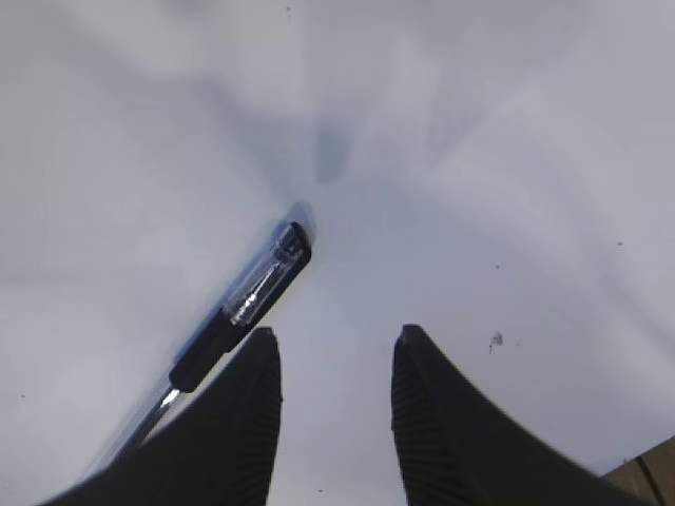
**Question:** the depth at pixel 506,162?
A) 17.0 cm
B) 11.7 cm
**Answer:** A

**Question:** Please tell me whether pixel 235,409 or pixel 515,157 is farther from the camera.
A) pixel 515,157
B) pixel 235,409
**Answer:** A

**Question:** Please tell me the depth of pixel 146,368 as seen from the camera.
A) 17.6 cm
B) 111.6 cm
C) 60.3 cm
D) 32.6 cm
**Answer:** A

**Question:** What is the depth value of pixel 213,99?
A) 14.7 cm
B) 8.2 cm
**Answer:** A

**Question:** Depth estimate for pixel 543,205, please.
A) 17.8 cm
B) 5.3 cm
C) 9.7 cm
**Answer:** A

**Question:** Tell me the distance from the viewpoint to pixel 355,118.
A) 24.6 cm
B) 15.6 cm
**Answer:** B

